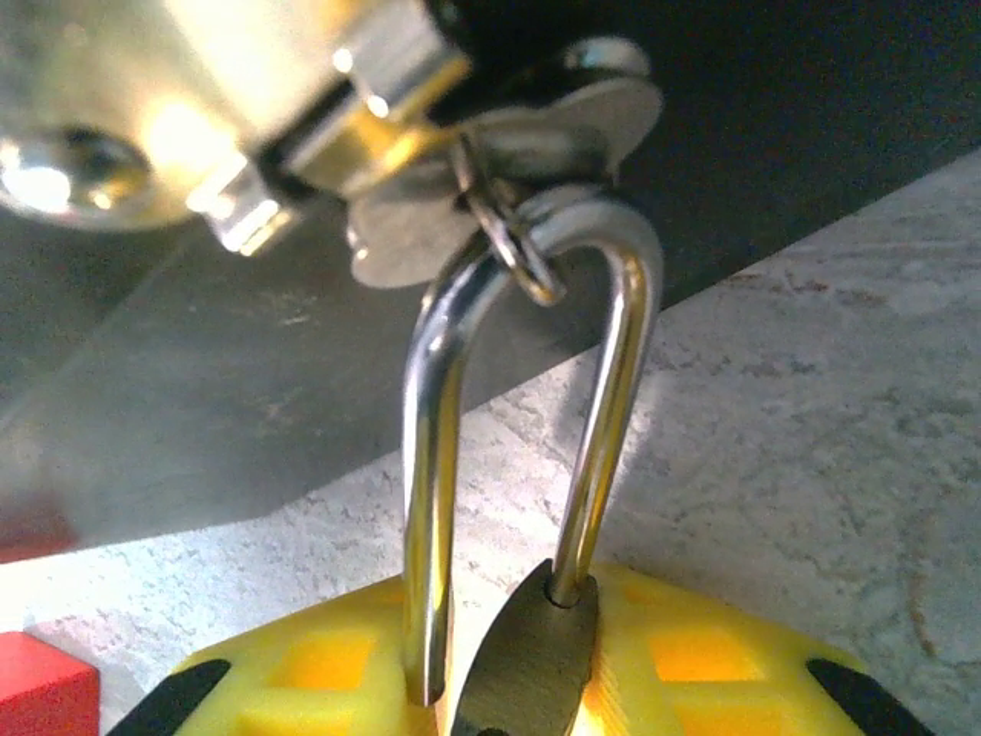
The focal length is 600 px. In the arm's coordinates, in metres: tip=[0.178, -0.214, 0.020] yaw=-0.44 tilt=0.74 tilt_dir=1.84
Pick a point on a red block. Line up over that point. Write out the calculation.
Red block: pixel (39, 681)
Where the gripper would land: (532, 582)
Error right in the picture ≈ -0.157 m
Error up in the picture ≈ -0.047 m
Picture right, in the arm's axes = (cos(yaw), sin(yaw)) = (cos(-0.44), sin(-0.44)) = (0.905, -0.426)
Picture up, in the arm's axes = (-sin(yaw), cos(yaw)) = (0.426, 0.905)
Move = error right × picture right + error up × picture up = -0.157 × (0.905, -0.426) + (-0.047) × (0.426, 0.905) = (-0.162, 0.024) m
Target = tip + move = (0.178, -0.214) + (-0.162, 0.024) = (0.016, -0.190) m
Length of the move = √((-0.162)² + 0.024²) = 0.164 m
Lined up already (within 0.02 m)? 0.164 ≥ 0.02, so no
